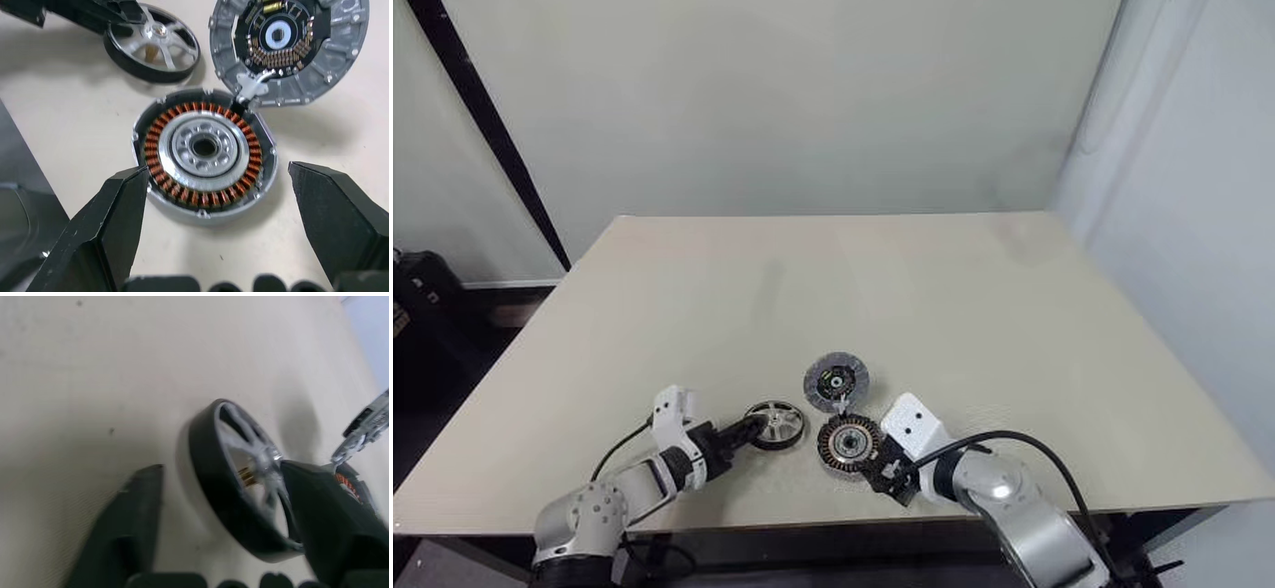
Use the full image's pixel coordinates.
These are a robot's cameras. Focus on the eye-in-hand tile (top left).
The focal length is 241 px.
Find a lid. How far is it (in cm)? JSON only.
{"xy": [291, 45], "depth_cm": 14.8}
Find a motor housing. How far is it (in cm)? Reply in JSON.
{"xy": [204, 152], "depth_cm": 15.7}
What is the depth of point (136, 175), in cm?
8.6
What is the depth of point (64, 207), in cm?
15.0
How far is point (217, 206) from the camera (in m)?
0.14
